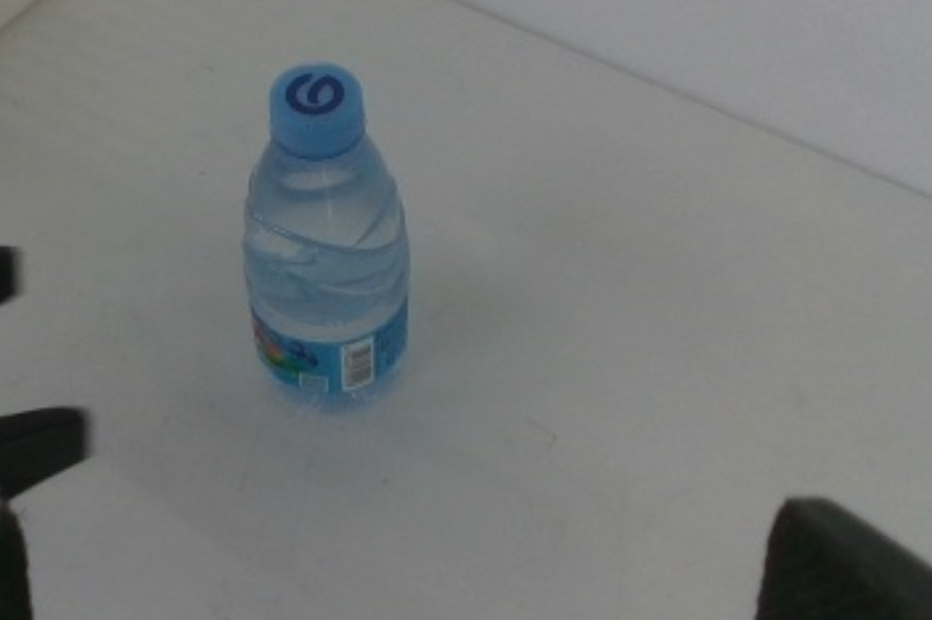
How far off is the bottle at <329, 266> from the hand's fingertips?
=> ~30.8 centimeters
